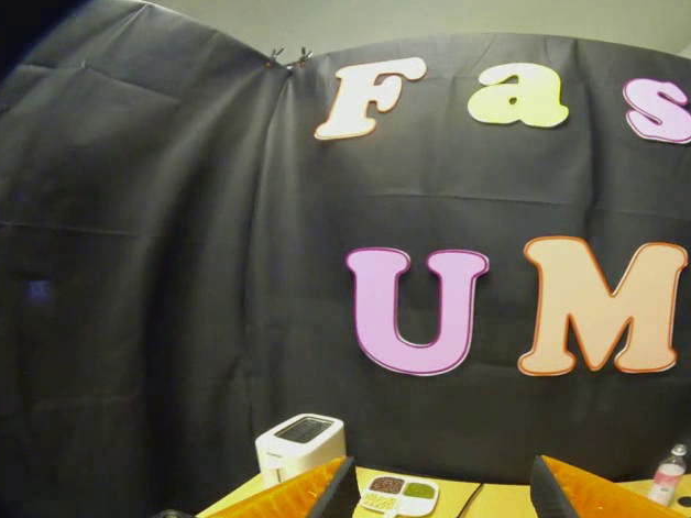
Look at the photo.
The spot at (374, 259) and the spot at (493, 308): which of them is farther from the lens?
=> spot at (374, 259)
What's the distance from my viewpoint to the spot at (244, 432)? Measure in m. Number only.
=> 0.815
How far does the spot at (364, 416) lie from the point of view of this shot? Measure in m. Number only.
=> 0.779
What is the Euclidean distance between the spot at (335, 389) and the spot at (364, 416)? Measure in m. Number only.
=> 0.104
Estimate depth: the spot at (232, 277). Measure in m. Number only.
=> 0.898
